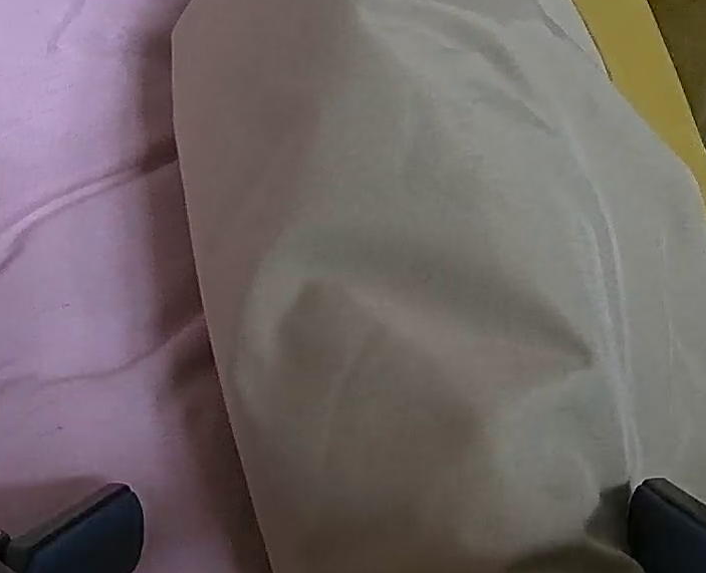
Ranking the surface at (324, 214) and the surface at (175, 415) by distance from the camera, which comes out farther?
The farther one is the surface at (175, 415).
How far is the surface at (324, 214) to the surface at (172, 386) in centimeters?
It comes to 5.9 cm.
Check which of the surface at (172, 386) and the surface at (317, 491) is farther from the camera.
The surface at (172, 386).
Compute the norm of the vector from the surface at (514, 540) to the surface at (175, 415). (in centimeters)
Around 8.4 cm.
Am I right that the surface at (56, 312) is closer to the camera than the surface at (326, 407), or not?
No.
